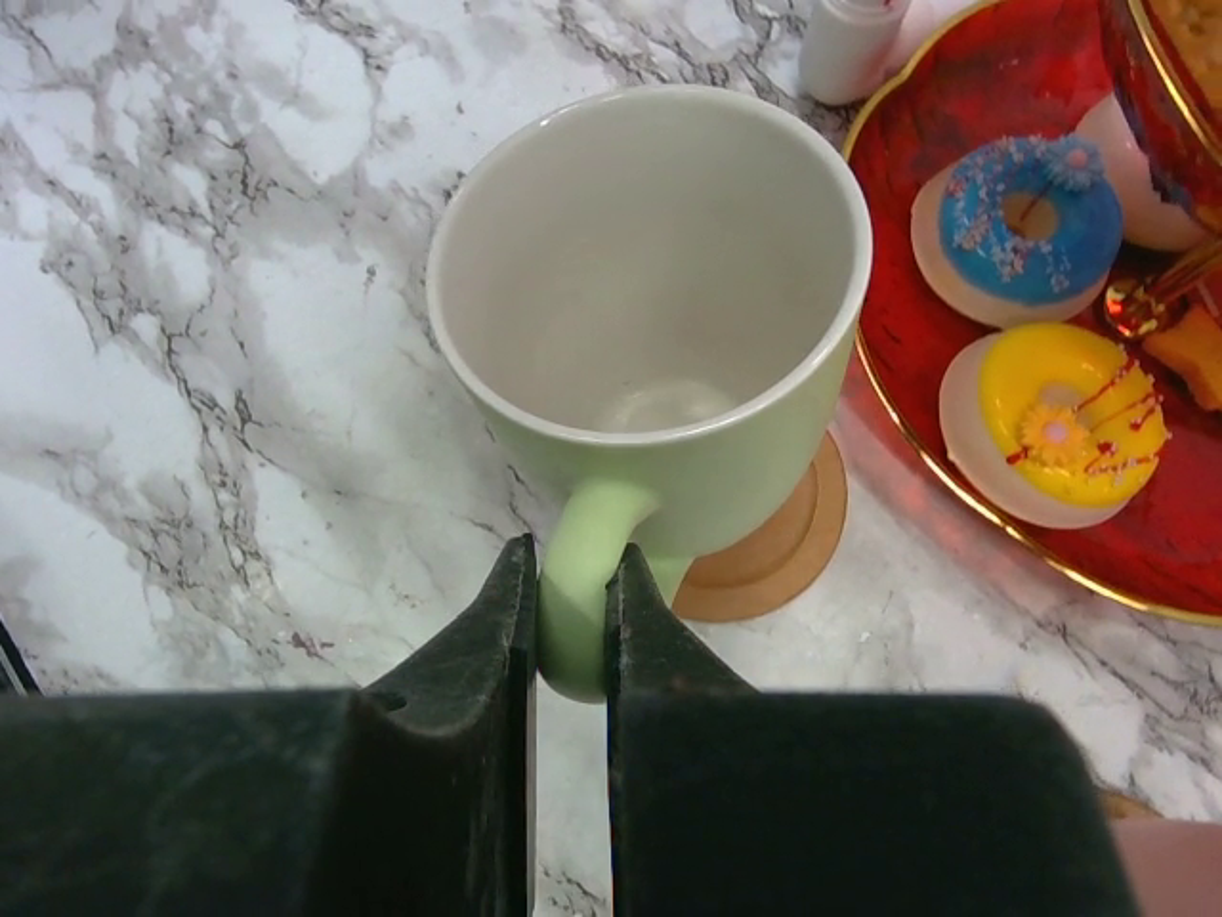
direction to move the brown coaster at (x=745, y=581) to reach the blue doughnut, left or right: right
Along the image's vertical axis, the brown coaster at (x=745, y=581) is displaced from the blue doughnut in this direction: down.
